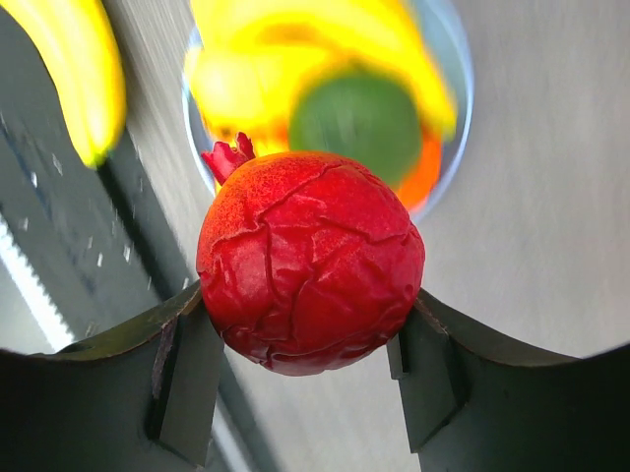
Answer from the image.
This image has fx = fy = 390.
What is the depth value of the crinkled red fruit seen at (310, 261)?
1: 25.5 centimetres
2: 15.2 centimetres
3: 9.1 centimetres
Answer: 3
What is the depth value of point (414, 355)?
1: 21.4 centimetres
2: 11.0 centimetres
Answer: 2
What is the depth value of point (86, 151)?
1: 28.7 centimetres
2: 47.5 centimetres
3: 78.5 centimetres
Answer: 1
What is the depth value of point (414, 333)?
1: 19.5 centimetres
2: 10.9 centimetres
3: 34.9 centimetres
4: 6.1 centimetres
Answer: 2
